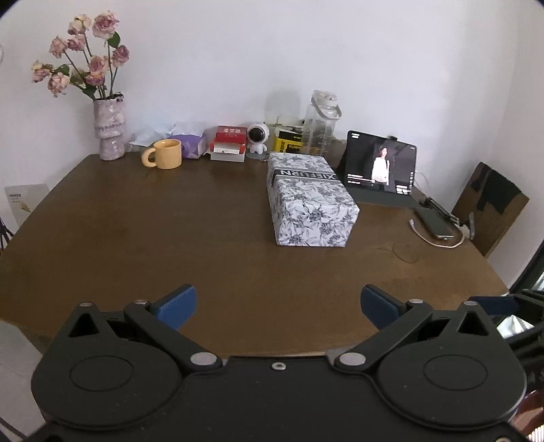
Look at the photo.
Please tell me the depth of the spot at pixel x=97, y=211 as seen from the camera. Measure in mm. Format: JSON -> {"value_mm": 509}
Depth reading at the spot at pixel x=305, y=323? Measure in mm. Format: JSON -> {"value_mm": 372}
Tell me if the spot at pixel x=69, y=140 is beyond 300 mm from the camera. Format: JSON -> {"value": true}
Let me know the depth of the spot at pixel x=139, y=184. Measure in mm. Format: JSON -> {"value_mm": 637}
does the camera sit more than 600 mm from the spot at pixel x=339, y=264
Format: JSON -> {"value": false}
